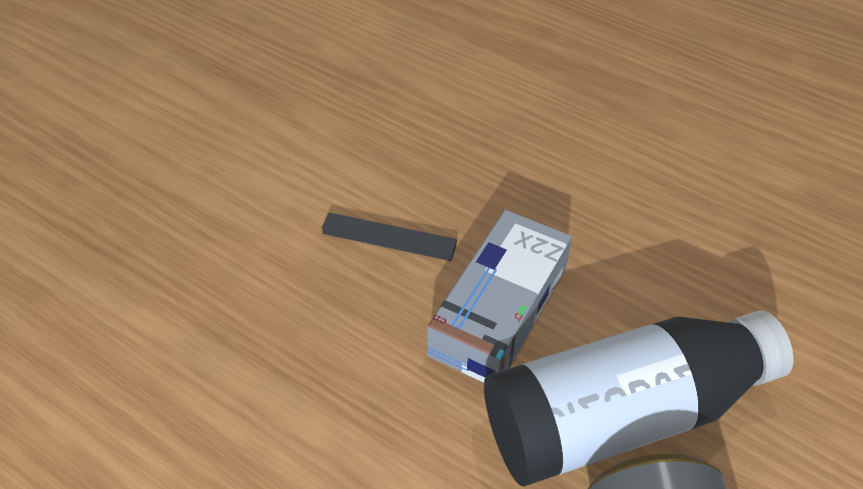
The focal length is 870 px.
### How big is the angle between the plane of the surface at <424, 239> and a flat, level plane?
0°

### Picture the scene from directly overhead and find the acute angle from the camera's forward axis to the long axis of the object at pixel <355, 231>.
74°

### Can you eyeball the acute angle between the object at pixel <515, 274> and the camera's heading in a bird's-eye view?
29°

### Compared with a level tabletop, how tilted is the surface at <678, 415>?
66°

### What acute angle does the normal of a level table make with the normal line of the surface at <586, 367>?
11°

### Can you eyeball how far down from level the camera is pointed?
51°

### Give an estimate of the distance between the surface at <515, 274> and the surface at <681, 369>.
0.089 m

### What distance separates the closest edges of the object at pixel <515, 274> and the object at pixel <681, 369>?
0.007 m

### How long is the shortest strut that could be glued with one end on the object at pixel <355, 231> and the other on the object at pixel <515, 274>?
0.017 m

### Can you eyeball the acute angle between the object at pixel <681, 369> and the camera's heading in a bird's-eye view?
71°

